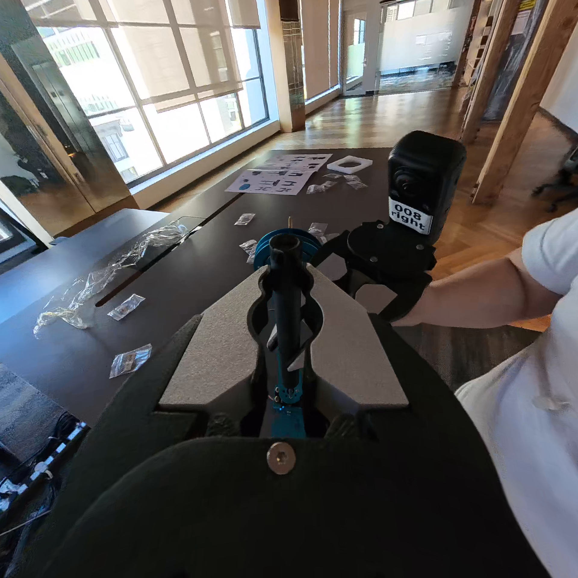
1. In this picture, how far from the camera is pixel column 203, row 183?
4.16 m
2. How far away does pixel column 84, row 40 sit from the point where this was shot?
2.76 m
3. Pixel column 486, row 199: more than 5 m from the lens or not? True or false?
false
4. Depth of pixel column 469, row 516 from the viewer?
0.04 m
5. Give me the direct distance from pixel column 469, row 516 to pixel column 486, row 199.
3.36 m
6. Depth of pixel column 363, row 188 from the viewer?
0.75 m
7. Which is the more distant of pixel column 455, row 134 and pixel column 408, row 184?
pixel column 455, row 134
8. Please estimate how far pixel column 455, row 134 lies from pixel column 363, row 188.
5.08 m
